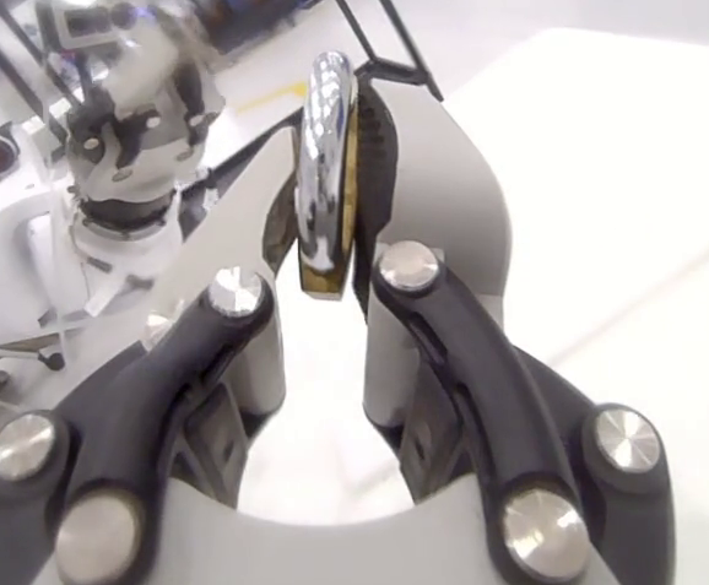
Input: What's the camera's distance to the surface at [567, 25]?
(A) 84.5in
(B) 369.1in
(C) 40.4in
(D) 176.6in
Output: A
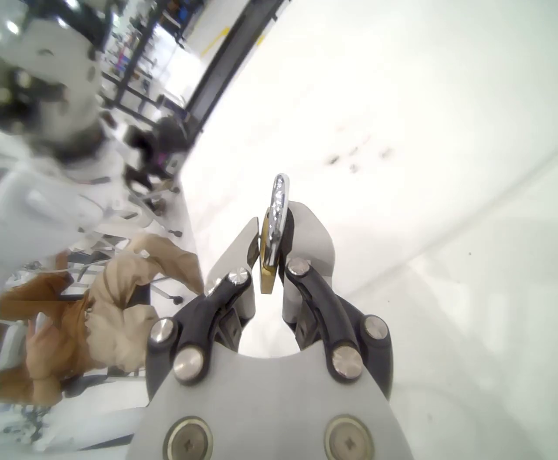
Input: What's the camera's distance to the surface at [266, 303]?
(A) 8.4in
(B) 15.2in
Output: A
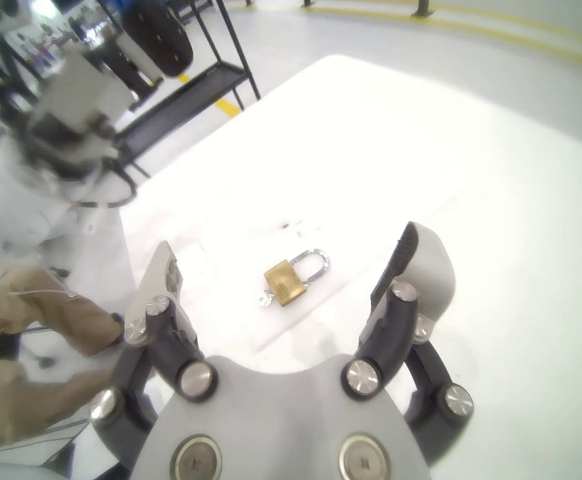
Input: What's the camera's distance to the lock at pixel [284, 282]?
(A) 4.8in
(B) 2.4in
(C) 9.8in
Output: C
